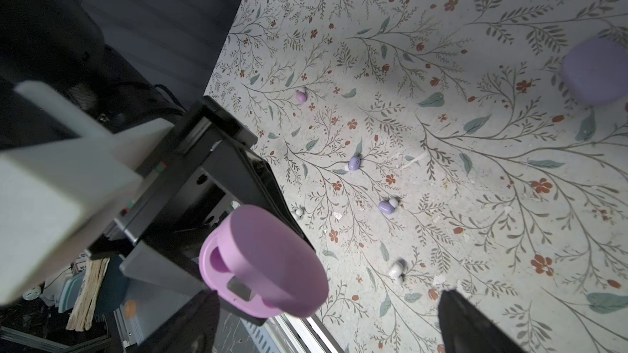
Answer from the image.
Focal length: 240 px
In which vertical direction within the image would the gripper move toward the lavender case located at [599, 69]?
Up.
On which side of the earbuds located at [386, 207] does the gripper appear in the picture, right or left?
Left.
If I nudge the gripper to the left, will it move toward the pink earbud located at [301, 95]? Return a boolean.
True
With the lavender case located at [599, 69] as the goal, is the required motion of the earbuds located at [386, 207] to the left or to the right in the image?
Right.
